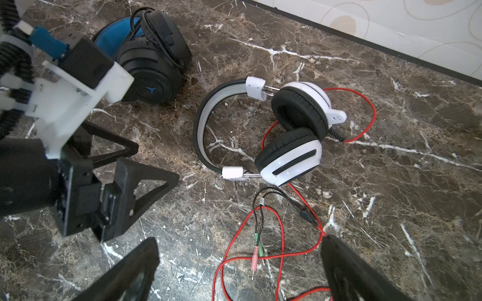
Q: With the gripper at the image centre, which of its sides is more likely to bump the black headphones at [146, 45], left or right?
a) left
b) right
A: a
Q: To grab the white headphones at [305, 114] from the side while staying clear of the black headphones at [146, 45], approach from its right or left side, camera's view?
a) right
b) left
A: a
